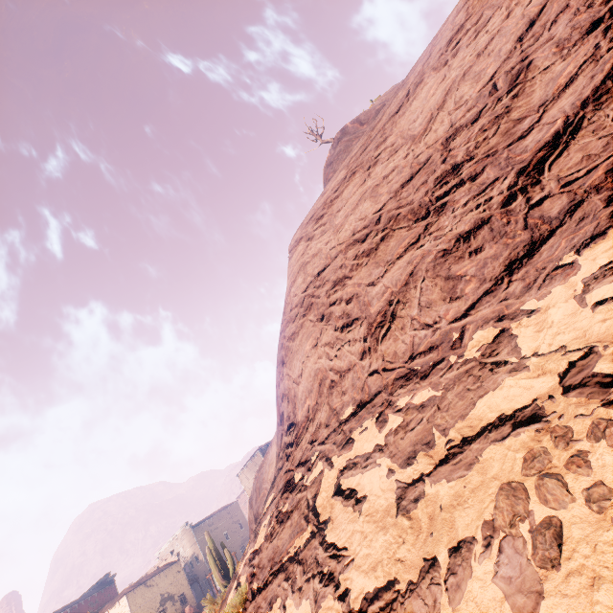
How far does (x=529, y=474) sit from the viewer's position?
1539 mm

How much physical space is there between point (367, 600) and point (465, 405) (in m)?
1.52

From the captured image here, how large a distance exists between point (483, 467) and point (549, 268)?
6.37 feet

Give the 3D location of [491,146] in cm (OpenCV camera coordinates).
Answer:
(294, -254, 486)

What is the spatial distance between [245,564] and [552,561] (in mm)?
5393

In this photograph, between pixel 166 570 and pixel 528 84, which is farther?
pixel 166 570

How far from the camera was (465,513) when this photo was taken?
177cm

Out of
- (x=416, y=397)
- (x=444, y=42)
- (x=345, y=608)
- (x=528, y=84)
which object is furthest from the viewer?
(x=444, y=42)

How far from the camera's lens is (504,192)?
3.98 metres

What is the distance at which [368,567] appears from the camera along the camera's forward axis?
7.03 ft

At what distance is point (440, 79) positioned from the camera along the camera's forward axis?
308 inches

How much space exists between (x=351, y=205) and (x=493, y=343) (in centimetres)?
710

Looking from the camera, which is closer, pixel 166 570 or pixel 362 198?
pixel 362 198

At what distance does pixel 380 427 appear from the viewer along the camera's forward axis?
3.61 metres

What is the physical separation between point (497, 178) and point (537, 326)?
2733 millimetres

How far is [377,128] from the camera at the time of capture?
35.0 ft

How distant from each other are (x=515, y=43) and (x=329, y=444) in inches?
304

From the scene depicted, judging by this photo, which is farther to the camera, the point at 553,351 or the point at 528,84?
the point at 528,84

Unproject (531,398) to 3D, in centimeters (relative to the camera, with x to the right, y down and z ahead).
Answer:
(144, 59, 196)

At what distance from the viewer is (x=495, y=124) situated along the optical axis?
16.6ft

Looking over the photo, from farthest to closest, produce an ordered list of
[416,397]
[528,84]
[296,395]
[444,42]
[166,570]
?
[166,570]
[444,42]
[296,395]
[528,84]
[416,397]

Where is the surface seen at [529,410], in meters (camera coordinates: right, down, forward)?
(1.37, 0.64, 1.89)

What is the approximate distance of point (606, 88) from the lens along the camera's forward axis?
333cm
